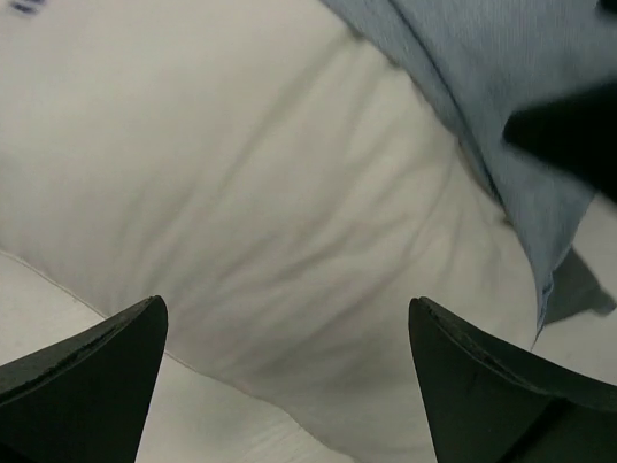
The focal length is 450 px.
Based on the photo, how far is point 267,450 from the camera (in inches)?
14.08

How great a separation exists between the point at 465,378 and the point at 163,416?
1.037 feet

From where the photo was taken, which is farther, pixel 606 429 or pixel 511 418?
pixel 511 418

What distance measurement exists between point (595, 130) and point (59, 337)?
0.373 meters

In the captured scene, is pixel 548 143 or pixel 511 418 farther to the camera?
pixel 548 143

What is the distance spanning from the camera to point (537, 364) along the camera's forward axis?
3.45 inches

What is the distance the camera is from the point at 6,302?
349 mm

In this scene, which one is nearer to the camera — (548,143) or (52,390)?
(52,390)

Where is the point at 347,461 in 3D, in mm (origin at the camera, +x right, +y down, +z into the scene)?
(33, 192, 367)

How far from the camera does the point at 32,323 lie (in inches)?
13.73

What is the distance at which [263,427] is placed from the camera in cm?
36.1

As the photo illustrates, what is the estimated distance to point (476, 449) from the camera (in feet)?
0.297

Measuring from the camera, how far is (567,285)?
43.1cm

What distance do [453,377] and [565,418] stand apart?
4.6cm

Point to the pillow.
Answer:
(226, 202)

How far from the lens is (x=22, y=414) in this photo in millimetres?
72

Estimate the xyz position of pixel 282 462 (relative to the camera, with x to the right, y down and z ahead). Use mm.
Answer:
(-22, 188, 358)
